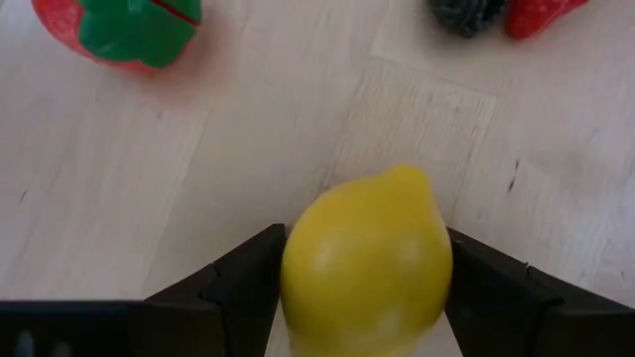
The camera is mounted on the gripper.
Moving the yellow toy lemon over to the red strawberry at 523,19 requires a horizontal shift in the frame to the right.
Along the image's vertical axis, the yellow toy lemon is displaced from the red strawberry at 523,19 in this direction: down.
